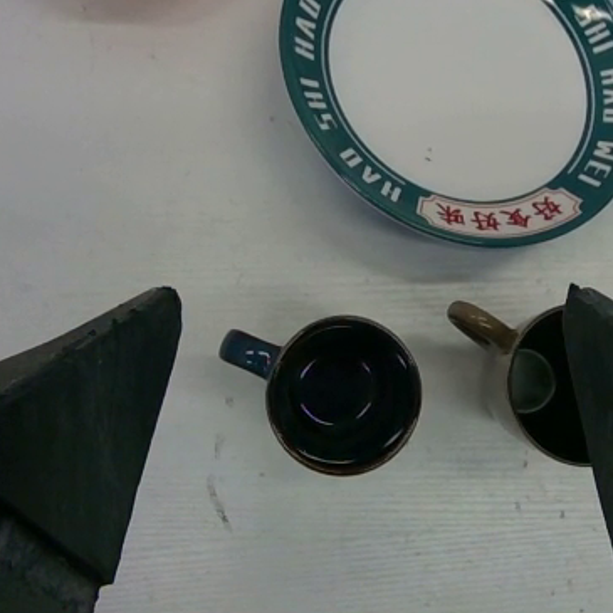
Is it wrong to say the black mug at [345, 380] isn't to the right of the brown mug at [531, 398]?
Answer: no
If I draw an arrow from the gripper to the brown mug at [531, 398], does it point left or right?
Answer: right
